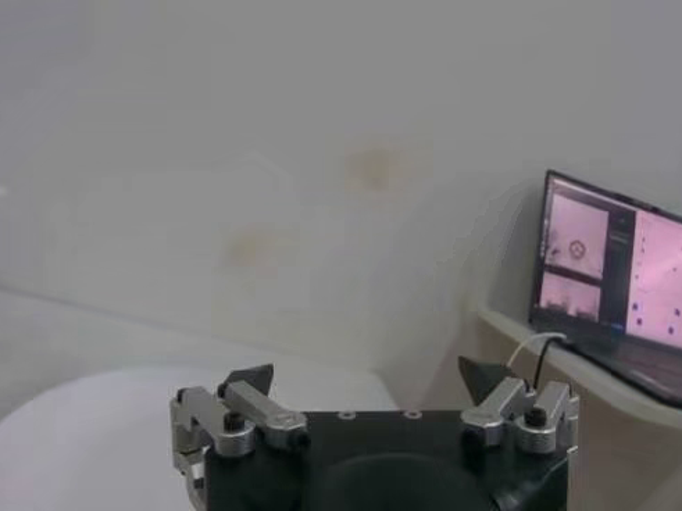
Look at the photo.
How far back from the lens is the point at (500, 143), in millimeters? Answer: The point at (500, 143) sits about 765 millimeters away.
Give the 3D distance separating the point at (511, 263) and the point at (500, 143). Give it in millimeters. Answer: 207 millimeters
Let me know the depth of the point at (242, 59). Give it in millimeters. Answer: Depth: 676 millimeters.
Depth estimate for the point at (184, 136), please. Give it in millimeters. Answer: Roughly 678 millimeters.
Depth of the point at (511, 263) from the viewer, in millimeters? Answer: Close to 801 millimeters.
